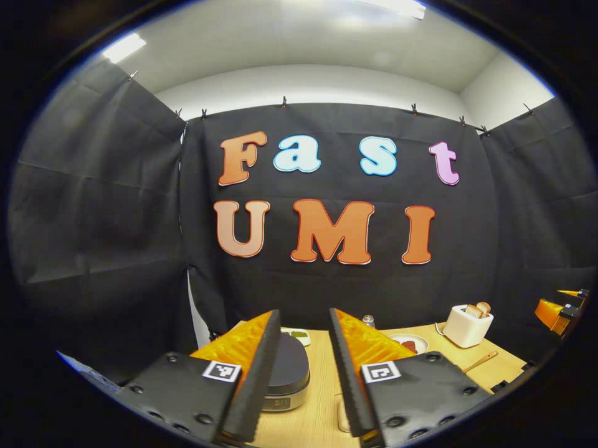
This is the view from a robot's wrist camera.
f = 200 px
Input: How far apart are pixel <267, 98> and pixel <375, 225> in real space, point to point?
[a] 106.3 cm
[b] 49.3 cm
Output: [a]
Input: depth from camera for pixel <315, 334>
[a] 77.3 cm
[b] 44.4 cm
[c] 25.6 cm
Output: [a]
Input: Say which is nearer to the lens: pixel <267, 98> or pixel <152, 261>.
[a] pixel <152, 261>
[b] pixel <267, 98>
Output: [a]
